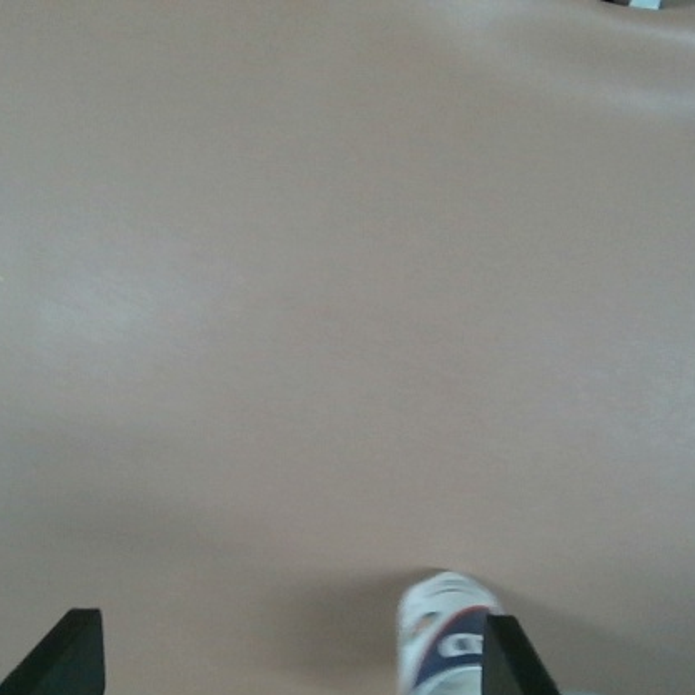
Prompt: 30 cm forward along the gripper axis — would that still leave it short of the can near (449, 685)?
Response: nope

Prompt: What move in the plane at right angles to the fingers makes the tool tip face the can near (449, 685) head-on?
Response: right: 6.6 cm, down: 8.5 cm

